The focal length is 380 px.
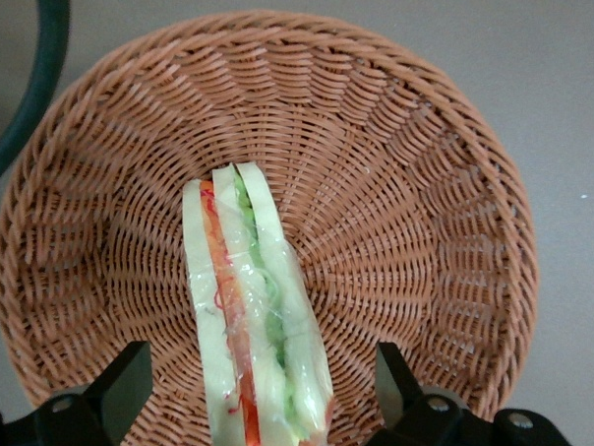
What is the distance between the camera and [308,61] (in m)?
0.20

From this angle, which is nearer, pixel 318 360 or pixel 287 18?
pixel 318 360

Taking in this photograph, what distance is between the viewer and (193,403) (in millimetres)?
258

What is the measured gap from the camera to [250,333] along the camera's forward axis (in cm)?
15.6

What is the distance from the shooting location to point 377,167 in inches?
9.24

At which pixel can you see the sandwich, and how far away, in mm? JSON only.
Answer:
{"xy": [258, 328], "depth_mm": 158}

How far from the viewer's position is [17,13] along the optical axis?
9.25 inches

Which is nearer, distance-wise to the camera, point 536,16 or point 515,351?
point 515,351

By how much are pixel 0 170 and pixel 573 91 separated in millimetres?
375

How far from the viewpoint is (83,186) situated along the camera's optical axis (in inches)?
8.66

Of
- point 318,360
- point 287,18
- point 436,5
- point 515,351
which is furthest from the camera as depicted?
point 436,5

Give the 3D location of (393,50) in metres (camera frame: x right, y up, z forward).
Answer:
(0.047, 0.084, 0.186)

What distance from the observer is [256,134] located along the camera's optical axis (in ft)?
0.76

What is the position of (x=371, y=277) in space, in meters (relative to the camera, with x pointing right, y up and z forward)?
(0.047, -0.034, 0.242)

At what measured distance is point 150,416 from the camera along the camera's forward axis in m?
0.25

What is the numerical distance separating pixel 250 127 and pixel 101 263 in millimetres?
130

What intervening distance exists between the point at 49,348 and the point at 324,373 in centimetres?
16.8

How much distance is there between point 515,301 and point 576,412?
151 mm
